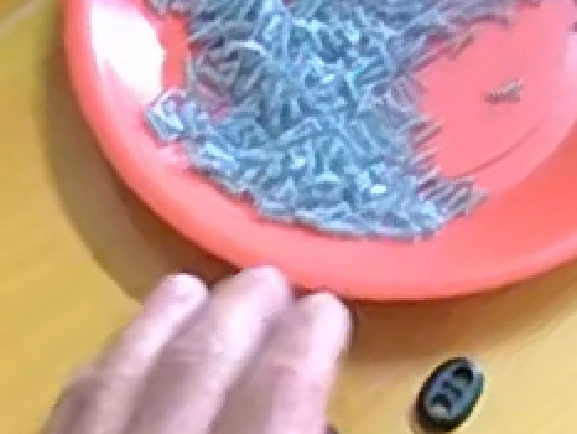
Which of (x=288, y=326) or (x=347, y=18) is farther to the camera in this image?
(x=347, y=18)

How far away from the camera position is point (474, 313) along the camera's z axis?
1.319 ft

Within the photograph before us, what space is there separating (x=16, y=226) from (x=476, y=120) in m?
0.143

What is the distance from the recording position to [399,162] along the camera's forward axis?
419mm

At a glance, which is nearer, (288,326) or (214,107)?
(288,326)

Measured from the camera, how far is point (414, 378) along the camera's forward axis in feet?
1.305

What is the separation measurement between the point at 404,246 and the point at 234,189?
0.052 metres

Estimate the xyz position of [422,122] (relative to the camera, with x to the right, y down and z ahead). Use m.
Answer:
(0.041, -0.029, 0.427)

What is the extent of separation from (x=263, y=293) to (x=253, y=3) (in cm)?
11.5

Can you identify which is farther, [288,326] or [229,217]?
[229,217]

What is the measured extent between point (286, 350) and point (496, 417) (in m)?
0.079

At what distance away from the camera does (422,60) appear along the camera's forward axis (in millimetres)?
434

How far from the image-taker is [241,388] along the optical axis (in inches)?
13.00

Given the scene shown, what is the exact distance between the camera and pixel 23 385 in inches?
16.14

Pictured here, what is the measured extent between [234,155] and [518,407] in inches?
4.32

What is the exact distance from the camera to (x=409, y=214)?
1.344ft

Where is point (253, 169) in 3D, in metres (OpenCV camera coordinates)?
(-0.010, -0.014, 0.413)

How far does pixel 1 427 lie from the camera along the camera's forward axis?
406 mm

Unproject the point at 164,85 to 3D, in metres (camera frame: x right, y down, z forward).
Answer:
(-0.038, -0.040, 0.433)

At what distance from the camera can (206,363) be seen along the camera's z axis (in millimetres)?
335
